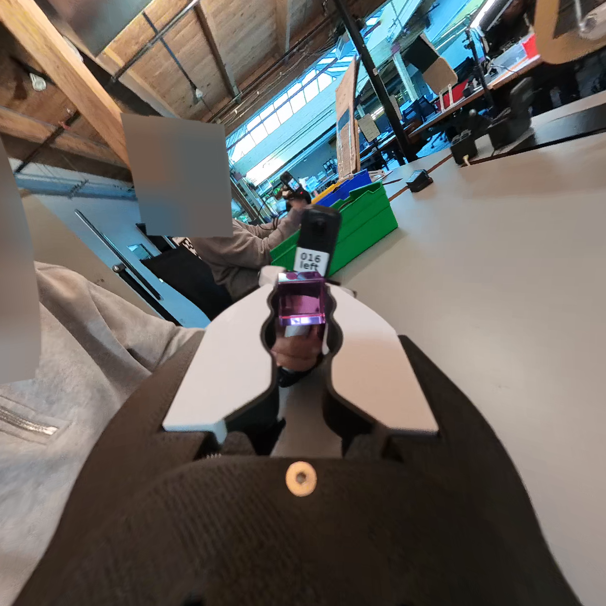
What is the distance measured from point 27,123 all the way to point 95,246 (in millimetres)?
1475

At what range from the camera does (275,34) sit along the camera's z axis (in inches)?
184.27

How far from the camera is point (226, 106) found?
4.95 metres

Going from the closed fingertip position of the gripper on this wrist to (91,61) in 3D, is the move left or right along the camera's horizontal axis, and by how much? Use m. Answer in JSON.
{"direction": "left", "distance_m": 2.245}

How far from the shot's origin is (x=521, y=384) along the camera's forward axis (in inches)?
6.43

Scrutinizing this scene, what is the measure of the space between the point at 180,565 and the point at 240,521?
0.01 metres

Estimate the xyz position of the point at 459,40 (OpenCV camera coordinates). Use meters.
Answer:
(2.982, -5.009, 4.847)

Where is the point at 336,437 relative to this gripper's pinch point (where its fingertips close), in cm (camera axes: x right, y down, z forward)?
(2.9, 12.2, 7.1)

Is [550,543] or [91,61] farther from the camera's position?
[91,61]

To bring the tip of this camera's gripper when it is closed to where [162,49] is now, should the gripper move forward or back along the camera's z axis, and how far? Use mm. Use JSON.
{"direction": "forward", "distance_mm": 3238}

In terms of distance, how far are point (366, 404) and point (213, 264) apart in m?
1.22

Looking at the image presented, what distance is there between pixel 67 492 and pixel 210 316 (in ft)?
3.46

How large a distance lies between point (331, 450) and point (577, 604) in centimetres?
18.5

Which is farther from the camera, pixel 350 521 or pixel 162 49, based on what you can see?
pixel 162 49

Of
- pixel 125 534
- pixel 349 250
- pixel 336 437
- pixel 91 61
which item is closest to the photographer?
pixel 125 534

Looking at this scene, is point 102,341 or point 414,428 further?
point 102,341

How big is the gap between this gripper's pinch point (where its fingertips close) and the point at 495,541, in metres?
0.12

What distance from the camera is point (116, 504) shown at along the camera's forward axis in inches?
1.95

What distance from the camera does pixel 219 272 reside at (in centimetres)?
121.4

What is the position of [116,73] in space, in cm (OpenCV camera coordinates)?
(-202.4, -249.7, 276.0)

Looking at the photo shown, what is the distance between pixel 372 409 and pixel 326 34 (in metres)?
7.13

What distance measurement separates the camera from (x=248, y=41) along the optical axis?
14.239ft

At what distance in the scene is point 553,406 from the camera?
0.14 metres

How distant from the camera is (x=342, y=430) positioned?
2.95 inches

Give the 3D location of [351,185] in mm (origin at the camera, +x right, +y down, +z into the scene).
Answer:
(180, -434, 941)

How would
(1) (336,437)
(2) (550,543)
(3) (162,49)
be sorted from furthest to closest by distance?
(3) (162,49)
(1) (336,437)
(2) (550,543)

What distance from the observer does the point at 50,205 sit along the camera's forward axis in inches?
134.97
